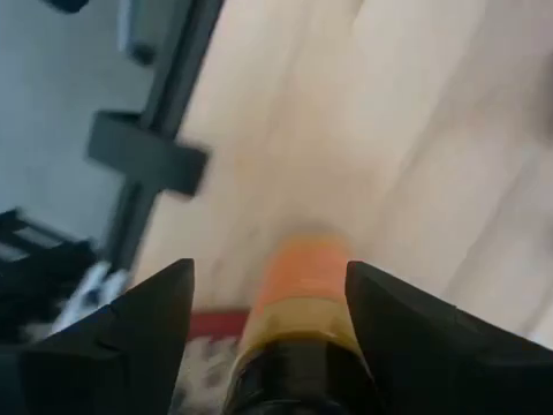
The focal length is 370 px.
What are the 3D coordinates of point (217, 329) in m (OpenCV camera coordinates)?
(-0.031, 0.064, 0.193)

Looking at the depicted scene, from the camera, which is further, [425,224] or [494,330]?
[425,224]

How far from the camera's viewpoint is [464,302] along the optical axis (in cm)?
19.1

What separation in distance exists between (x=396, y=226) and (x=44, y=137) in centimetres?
94.0

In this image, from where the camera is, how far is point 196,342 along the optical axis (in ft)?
0.613

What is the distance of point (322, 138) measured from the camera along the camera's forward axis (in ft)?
0.579

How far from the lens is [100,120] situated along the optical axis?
17.2 centimetres

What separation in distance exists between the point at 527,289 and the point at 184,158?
174 millimetres

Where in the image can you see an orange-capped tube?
(301, 306)

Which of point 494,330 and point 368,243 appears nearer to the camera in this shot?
point 494,330

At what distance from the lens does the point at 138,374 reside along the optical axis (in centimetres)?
6.3

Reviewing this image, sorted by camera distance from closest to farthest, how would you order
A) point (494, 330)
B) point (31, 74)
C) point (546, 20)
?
point (494, 330) < point (546, 20) < point (31, 74)

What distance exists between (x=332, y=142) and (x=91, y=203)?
2.835ft

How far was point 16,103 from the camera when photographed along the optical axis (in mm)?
847

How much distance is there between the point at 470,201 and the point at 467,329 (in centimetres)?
12.6

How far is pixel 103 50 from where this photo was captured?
803 millimetres

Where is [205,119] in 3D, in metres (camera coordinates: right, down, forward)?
(-0.034, -0.042, 0.178)

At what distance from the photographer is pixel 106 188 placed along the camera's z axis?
2.884ft
